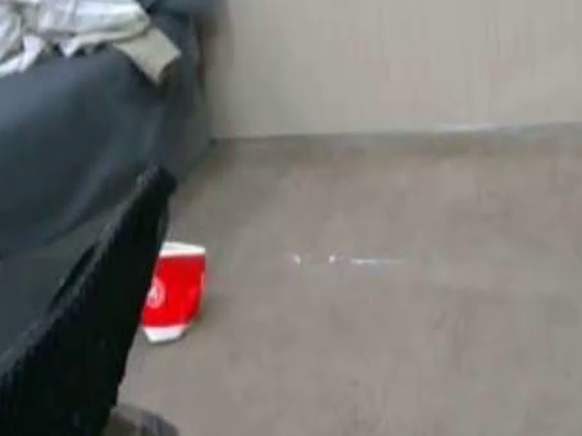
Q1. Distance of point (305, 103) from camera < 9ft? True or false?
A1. True.

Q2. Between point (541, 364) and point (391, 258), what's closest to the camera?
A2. Point (541, 364) is nearer the lens.

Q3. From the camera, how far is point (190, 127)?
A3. Estimated at 4.9ft.

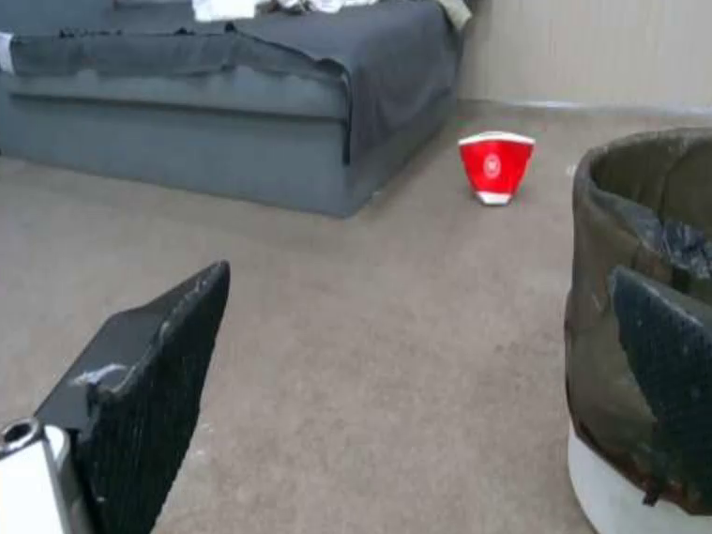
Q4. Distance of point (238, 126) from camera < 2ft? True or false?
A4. False.

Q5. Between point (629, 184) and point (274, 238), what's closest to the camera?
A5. Point (629, 184) is nearer the lens.

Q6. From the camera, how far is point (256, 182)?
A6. Estimated at 3.4ft.

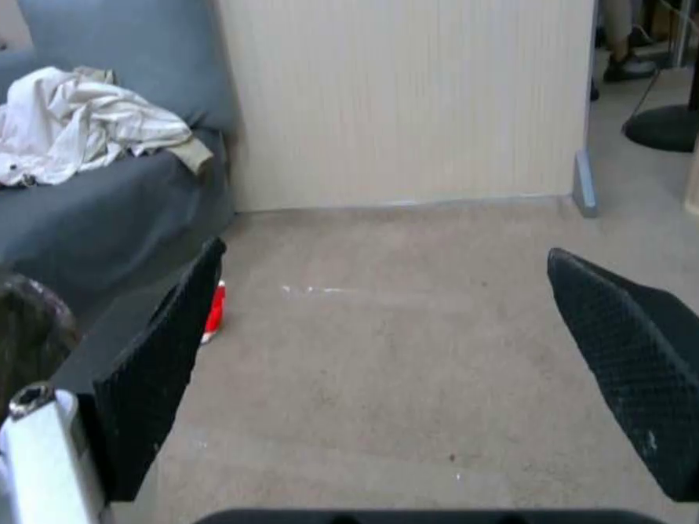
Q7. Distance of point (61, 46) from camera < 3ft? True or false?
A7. False.

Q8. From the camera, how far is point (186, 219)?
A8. Estimated at 3.8ft.

